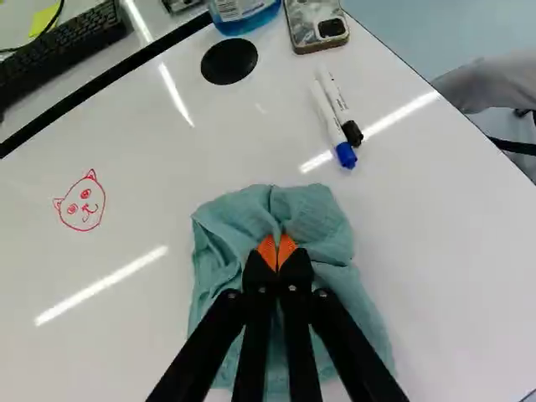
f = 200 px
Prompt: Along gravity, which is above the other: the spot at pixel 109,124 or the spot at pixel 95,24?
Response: The spot at pixel 95,24

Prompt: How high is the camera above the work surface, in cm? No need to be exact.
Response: Approximately 22 cm

